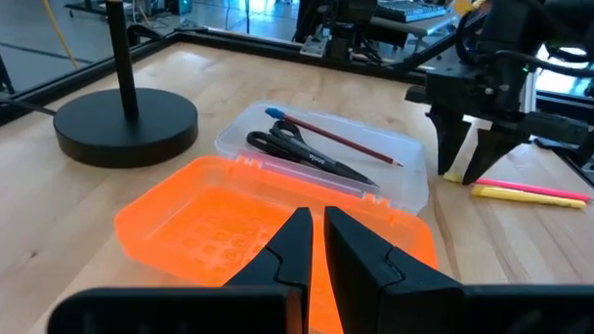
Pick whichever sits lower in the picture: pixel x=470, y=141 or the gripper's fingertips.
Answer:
the gripper's fingertips
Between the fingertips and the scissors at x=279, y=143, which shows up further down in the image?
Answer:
the fingertips
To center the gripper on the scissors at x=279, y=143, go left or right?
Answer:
left
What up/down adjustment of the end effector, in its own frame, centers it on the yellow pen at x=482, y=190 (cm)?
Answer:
9.9cm down
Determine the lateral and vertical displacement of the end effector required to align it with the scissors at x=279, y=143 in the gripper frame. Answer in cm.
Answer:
1.8cm left, then 5.1cm down
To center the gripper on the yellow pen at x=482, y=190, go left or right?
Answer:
right
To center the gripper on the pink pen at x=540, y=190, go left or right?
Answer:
right
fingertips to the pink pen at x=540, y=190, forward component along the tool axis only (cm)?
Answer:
24.9cm
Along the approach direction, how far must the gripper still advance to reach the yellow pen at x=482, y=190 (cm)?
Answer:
23.1cm
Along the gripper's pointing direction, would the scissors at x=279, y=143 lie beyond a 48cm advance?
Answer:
no
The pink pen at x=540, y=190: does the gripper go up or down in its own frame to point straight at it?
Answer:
down
